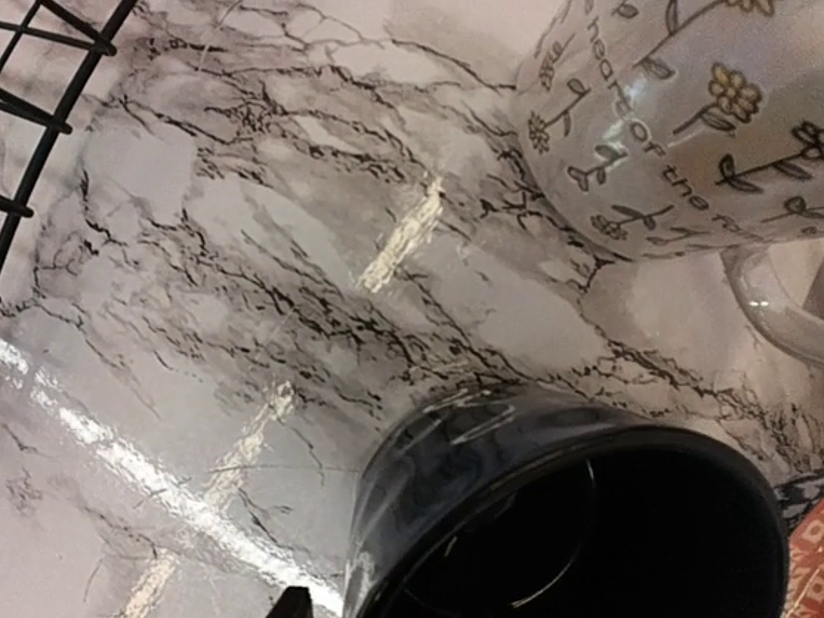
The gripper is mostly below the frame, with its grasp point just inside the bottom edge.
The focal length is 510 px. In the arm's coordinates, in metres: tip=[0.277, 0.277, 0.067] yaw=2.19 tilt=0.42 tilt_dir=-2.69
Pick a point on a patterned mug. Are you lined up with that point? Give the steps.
Patterned mug: pixel (685, 116)
Spot straight below the gripper: (382, 606)
Offset right in the picture ≈ 0.053 m
Offset up in the picture ≈ 0.093 m
Picture right, in the arm's axes = (cos(yaw), sin(yaw)) = (cos(2.19), sin(2.19)) = (-0.580, 0.814)
Picture up, in the arm's axes = (-sin(yaw), cos(yaw)) = (-0.814, -0.580)
Move = offset right × picture right + offset up × picture up = 0.053 × (-0.580, 0.814) + 0.093 × (-0.814, -0.580) = (-0.106, -0.011) m
Target = tip + move = (0.277, 0.277) + (-0.106, -0.011) = (0.171, 0.266) m
Length of the move = √((-0.106)² + (-0.011)²) = 0.107 m
Lined up (within 0.02 m)? 0.107 ≥ 0.02, so no
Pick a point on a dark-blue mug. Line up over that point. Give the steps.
Dark-blue mug: pixel (567, 559)
Spot straight below the gripper: (382, 606)
Offset right in the picture ≈ 0.066 m
Offset up in the picture ≈ -0.020 m, after correcting for the viewing angle (in raw pixels, the point is above the landing spot)
Picture right, in the arm's axes = (cos(yaw), sin(yaw)) = (cos(2.19), sin(2.19)) = (-0.580, 0.814)
Picture up, in the arm's axes = (-sin(yaw), cos(yaw)) = (-0.814, -0.580)
Move = offset right × picture right + offset up × picture up = 0.066 × (-0.580, 0.814) + (-0.020) × (-0.814, -0.580) = (-0.022, 0.065) m
Target = tip + move = (0.277, 0.277) + (-0.022, 0.065) = (0.255, 0.342) m
Length of the move = √((-0.022)² + 0.065²) = 0.069 m
Lined up before the move (within 0.02 m)? 0.069 ≥ 0.02, so no
